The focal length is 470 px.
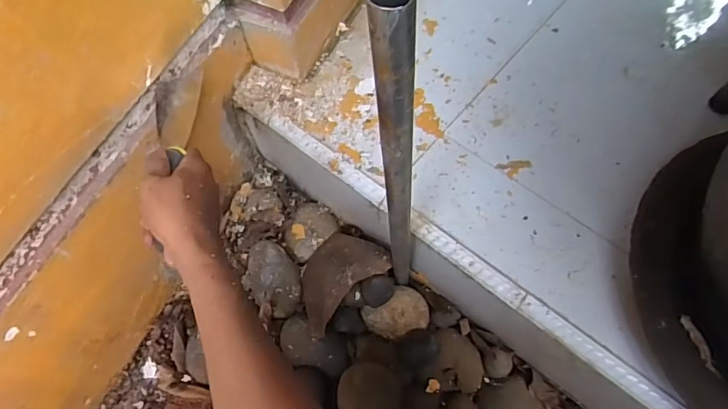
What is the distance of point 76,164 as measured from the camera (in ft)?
1.525

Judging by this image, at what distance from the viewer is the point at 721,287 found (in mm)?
409

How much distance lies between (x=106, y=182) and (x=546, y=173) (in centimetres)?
50.6

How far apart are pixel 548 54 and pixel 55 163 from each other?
24.22 inches

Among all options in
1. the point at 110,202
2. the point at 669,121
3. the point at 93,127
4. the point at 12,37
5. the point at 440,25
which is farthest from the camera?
the point at 440,25

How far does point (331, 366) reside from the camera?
0.631m

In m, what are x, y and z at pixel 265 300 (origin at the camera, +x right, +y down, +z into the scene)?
(-0.139, 0.136, 0.665)

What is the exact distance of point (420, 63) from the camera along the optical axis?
66.7 cm

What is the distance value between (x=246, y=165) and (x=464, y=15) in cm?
40.8

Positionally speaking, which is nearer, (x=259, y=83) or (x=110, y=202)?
(x=110, y=202)

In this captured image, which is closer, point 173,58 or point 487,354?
point 173,58

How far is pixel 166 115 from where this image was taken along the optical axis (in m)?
0.532

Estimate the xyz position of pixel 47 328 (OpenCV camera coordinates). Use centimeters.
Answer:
(-34.2, 13.4, 50.9)

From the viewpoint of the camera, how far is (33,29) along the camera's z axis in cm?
37.5

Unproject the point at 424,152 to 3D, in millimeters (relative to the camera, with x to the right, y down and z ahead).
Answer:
(77, -67, 604)

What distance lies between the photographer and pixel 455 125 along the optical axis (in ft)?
2.034

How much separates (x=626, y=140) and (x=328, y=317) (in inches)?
17.39

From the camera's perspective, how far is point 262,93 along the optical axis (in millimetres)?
657

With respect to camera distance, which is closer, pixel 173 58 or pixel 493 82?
pixel 173 58

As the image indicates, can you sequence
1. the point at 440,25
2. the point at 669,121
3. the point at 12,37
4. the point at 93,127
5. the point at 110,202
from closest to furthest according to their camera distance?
the point at 12,37 < the point at 93,127 < the point at 110,202 < the point at 669,121 < the point at 440,25

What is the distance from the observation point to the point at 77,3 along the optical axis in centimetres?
39.9

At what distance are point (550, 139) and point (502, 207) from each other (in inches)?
4.65
